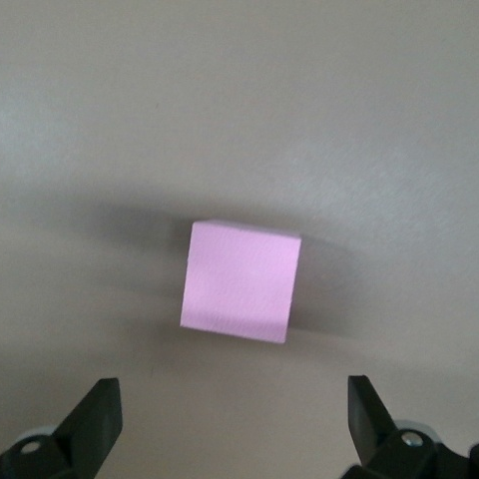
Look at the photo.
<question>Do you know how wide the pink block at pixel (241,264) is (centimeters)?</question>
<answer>Something like 5.9 cm.</answer>
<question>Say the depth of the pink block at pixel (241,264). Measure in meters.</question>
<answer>0.213 m.</answer>
